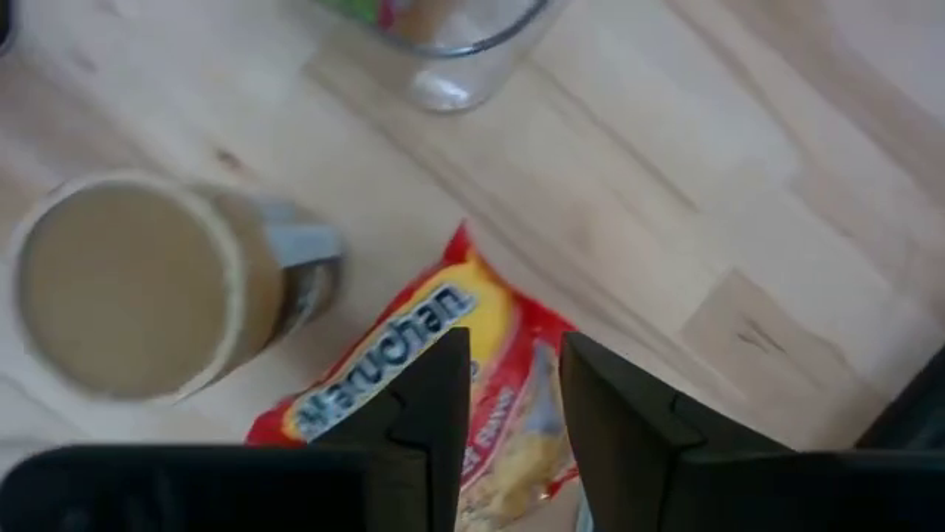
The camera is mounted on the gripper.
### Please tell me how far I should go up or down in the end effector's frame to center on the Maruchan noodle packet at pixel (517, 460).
Move the gripper 8.3 centimetres down.

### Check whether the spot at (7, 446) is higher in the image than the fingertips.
No.

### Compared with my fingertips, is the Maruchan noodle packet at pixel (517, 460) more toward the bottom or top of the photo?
The Maruchan noodle packet at pixel (517, 460) is closer to the bottom edge than the fingertips.

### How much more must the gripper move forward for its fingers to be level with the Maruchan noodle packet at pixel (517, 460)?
I'd say 5.7 centimetres.

